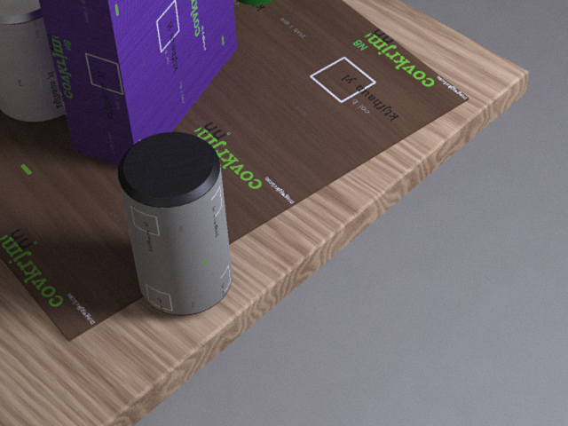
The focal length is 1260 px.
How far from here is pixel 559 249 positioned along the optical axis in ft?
5.75

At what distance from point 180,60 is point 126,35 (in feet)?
0.32

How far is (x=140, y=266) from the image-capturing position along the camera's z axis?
851 mm

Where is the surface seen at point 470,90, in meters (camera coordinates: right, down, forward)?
(0.152, -0.100, 1.019)

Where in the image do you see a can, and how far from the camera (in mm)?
[177,222], 798 mm

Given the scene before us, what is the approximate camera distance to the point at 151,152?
0.81 m

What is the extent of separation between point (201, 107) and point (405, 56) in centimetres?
17.7

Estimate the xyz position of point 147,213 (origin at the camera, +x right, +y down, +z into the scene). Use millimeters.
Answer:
(-86, 0, 794)

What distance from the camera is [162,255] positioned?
82.3cm

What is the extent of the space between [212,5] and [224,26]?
3.6 centimetres

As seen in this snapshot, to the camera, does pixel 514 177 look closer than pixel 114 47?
No

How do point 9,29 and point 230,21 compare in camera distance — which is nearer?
point 9,29

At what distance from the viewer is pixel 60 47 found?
35.44 inches

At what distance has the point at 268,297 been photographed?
90.0 centimetres

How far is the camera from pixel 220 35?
1019 mm

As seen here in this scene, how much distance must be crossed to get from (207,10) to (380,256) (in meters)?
0.83

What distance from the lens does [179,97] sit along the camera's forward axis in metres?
0.99

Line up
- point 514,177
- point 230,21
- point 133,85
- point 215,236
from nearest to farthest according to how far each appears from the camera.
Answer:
point 215,236
point 133,85
point 230,21
point 514,177
